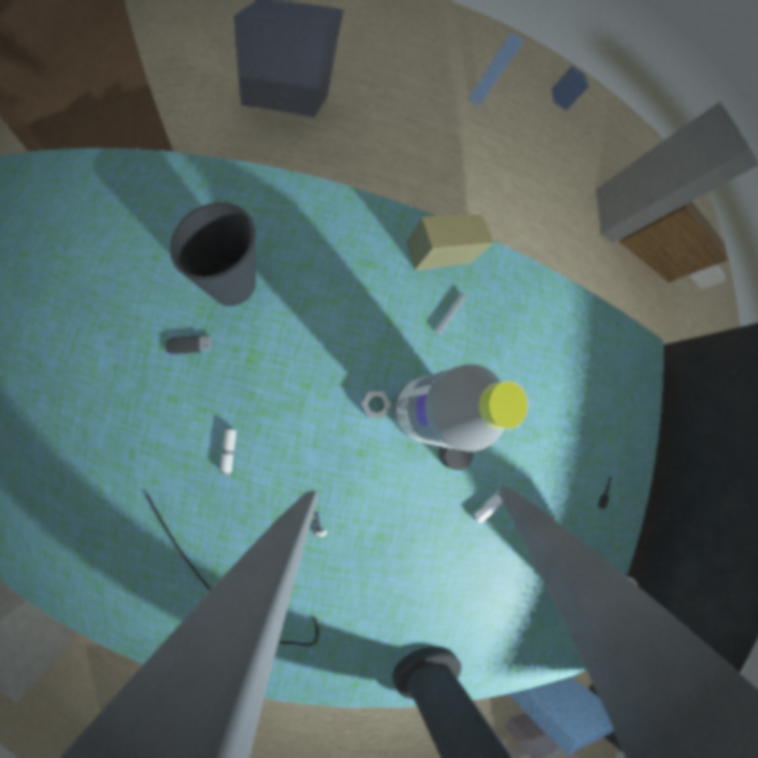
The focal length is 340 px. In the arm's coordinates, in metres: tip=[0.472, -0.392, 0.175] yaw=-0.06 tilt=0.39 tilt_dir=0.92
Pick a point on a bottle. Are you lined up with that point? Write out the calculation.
Bottle: pixel (460, 408)
Where the gripper would land: (338, 441)
Offset right in the picture ≈ 0.068 m
Offset up in the picture ≈ 0.031 m
Picture right, in the arm's axes = (cos(yaw), sin(yaw)) = (cos(-0.06), sin(-0.06)) = (0.998, -0.060)
Picture up, in the arm's axes = (-sin(yaw), cos(yaw)) = (0.060, 0.998)
Move = offset right * picture right + offset up * picture up = 0.068 * (0.998, -0.060) + 0.031 * (0.060, 0.998) = (0.070, 0.027) m
New position = tip + move = (0.472, -0.392) + (0.070, 0.027) = (0.542, -0.365) m
Distance to move = sqrt(0.070^2 + 0.027^2) = 0.075 m
Lined up (within 0.02 m)? 0.075 >= 0.02, so no
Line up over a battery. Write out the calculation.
Battery: pixel (228, 450)
Where the gripper would land: (338, 441)
Offset right in the picture ≈ -0.109 m
Offset up in the picture ≈ -0.010 m
Picture right, in the arm's axes = (cos(yaw), sin(yaw)) = (cos(-0.06), sin(-0.06)) = (0.998, -0.060)
Picture up, in the arm's axes = (-sin(yaw), cos(yaw)) = (0.060, 0.998)
Move = offset right * picture right + offset up * picture up = -0.109 * (0.998, -0.060) + (-0.010) * (0.060, 0.998) = (-0.109, -0.003) m
New position = tip + move = (0.472, -0.392) + (-0.109, -0.003) = (0.363, -0.395) m
Distance to move = sqrt((-0.109)^2 + (-0.003)^2) = 0.109 m
Lined up to begin with (within 0.02 m)? 0.109 >= 0.02, so no
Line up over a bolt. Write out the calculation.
Bolt: pixel (318, 526)
Where the gripper would land: (338, 441)
Offset right in the picture ≈ -0.022 m
Offset up in the picture ≈ -0.084 m
Picture right, in the arm's axes = (cos(yaw), sin(yaw)) = (cos(-0.06), sin(-0.06)) = (0.998, -0.060)
Picture up, in the arm's axes = (-sin(yaw), cos(yaw)) = (0.060, 0.998)
Move = offset right * picture right + offset up * picture up = -0.022 * (0.998, -0.060) + (-0.084) * (0.060, 0.998) = (-0.027, -0.083) m
New position = tip + move = (0.472, -0.392) + (-0.027, -0.083) = (0.445, -0.475) m
Distance to move = sqrt((-0.027)^2 + (-0.083)^2) = 0.087 m
Lined up to begin with (within 0.02 m)? 0.087 >= 0.02, so no
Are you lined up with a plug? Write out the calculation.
Plug: pixel (188, 345)
Where the gripper would land: (338, 441)
Offset right in the picture ≈ -0.155 m
Offset up in the picture ≈ 0.093 m
Picture right, in the arm's axes = (cos(yaw), sin(yaw)) = (cos(-0.06), sin(-0.06)) = (0.998, -0.060)
Picture up, in the arm's axes = (-sin(yaw), cos(yaw)) = (0.060, 0.998)
Move = offset right * picture right + offset up * picture up = -0.155 * (0.998, -0.060) + 0.093 * (0.060, 0.998) = (-0.149, 0.102) m
New position = tip + move = (0.472, -0.392) + (-0.149, 0.102) = (0.323, -0.290) m
Distance to move = sqrt((-0.149)^2 + 0.102^2) = 0.181 m
Lined up (within 0.02 m)? 0.181 >= 0.02, so no
